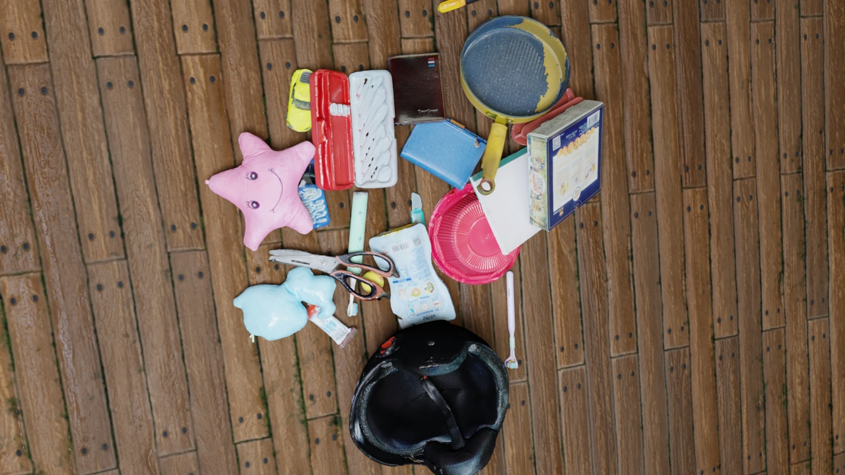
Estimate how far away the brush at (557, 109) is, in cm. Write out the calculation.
Opposite edges: (513, 140), (573, 92)
Real size across the line of sight ≈ 14.2 cm
Size in the image = sqrt((573 - 513)^2 + (140 - 92)^2) = 77 px
Focal length ≈ 610 px
Distance = focal length * real size / size in the image = 610 * 14.2 / 77 = 112.5 cm
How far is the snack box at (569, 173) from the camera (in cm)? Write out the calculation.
Opposite edges: (601, 102), (533, 225)
Real size across the line of sight ≈ 25.2 cm
Size in the image = sqrt((601 - 533)^2 + (225 - 102)^2) = 141 px
Distance = focal length * real size / size in the image = 610 * 25.2 / 141 = 109.0 cm
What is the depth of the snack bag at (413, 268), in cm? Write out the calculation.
Opposite edges: (396, 228), (429, 321)
Real size across the line of sight ≈ 17.8 cm
Size in the image = sqrt((429 - 396)^2 + (321 - 228)^2) = 99 px
Distance = focal length * real size / size in the image = 610 * 17.8 / 99 = 109.7 cm
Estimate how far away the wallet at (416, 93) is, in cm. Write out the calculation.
Opposite edges: (412, 54), (420, 123)
Real size across the line of sight ≈ 12.2 cm
Size in the image = sqrt((420 - 412)^2 + (123 - 54)^2) = 69 px
Distance = focal length * real size / size in the image = 610 * 12.2 / 69 = 107.9 cm
